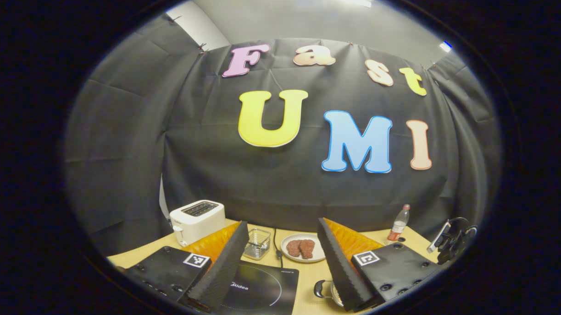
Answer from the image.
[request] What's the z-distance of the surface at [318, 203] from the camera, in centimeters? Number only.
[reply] 66.2
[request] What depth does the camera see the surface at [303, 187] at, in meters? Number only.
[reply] 0.677
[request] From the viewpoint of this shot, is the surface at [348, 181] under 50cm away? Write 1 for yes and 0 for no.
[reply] 0
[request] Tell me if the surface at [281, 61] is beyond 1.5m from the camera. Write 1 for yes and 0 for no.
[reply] 0
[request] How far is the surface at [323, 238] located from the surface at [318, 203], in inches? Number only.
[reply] 23.2
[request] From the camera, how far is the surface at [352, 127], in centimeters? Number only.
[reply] 65.6
